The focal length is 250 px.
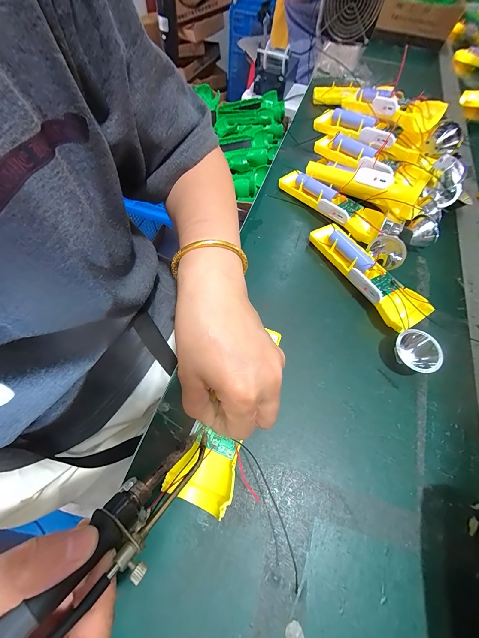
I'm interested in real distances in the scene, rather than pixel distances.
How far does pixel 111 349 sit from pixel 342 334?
0.260m

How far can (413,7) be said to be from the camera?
658 mm

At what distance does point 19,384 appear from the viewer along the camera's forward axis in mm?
185

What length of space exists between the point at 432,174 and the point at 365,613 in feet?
1.543

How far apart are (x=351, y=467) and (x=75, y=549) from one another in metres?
0.208

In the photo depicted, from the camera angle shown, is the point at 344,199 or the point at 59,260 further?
the point at 344,199

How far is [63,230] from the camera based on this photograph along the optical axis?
6.64 inches

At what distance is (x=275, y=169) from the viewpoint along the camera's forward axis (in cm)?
42.4

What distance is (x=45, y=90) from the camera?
0.147 meters

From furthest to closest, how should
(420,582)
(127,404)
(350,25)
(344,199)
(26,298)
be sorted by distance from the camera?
(350,25), (344,199), (127,404), (420,582), (26,298)

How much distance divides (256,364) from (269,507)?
13.8cm

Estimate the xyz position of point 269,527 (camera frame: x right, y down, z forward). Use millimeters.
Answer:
(24, 168, 204)

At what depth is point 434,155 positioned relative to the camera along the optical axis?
0.338m

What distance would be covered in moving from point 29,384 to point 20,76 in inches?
7.58

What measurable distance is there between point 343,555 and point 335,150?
0.477m

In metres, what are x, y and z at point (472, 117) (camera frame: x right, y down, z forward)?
(0.548, -0.475, 0.596)

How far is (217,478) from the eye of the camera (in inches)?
8.40

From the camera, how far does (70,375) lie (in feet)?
0.707

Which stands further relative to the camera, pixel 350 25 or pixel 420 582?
pixel 350 25

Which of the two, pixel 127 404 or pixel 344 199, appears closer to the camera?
pixel 127 404

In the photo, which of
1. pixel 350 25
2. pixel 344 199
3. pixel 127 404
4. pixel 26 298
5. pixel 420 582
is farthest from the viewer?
pixel 350 25

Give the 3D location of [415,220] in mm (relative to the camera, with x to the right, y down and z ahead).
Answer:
(230, -129, 331)

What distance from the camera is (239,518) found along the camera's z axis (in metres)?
0.206
